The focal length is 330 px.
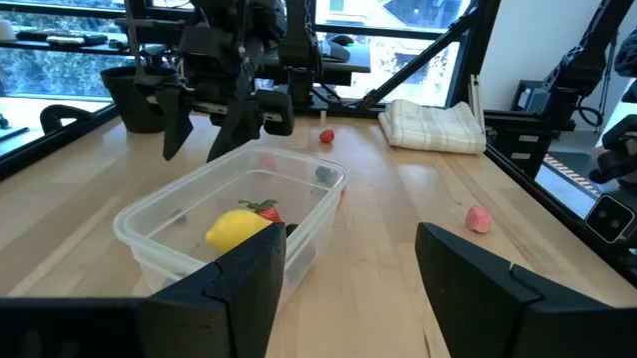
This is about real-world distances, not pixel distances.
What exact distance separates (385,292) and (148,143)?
443 millimetres

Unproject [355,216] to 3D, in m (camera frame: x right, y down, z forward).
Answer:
(0.043, 0.045, 0.385)

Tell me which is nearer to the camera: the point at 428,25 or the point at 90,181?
the point at 90,181

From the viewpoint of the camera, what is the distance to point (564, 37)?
238.0 cm

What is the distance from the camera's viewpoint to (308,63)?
0.65 m

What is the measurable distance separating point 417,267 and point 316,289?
103 mm

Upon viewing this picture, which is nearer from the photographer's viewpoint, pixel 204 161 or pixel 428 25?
pixel 204 161

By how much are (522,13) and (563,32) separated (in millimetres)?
357

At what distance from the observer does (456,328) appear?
0.261 ft

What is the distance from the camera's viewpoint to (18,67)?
2.68 m

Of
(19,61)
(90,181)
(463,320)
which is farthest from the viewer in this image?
(19,61)

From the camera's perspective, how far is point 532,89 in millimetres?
2393

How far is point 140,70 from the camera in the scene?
20.97 inches

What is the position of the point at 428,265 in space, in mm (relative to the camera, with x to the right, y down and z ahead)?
(32, 25, 94)

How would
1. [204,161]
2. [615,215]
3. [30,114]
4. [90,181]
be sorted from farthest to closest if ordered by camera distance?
[30,114]
[204,161]
[90,181]
[615,215]

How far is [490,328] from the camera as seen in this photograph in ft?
0.22

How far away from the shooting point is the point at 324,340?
0.779 ft

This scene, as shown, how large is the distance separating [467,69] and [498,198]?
1.043 feet

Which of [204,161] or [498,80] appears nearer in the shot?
[204,161]

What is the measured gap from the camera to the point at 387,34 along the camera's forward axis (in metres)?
2.96

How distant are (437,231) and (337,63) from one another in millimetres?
879

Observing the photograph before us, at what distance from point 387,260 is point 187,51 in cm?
29.7

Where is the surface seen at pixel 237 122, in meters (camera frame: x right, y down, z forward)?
(-0.090, -0.063, 0.362)
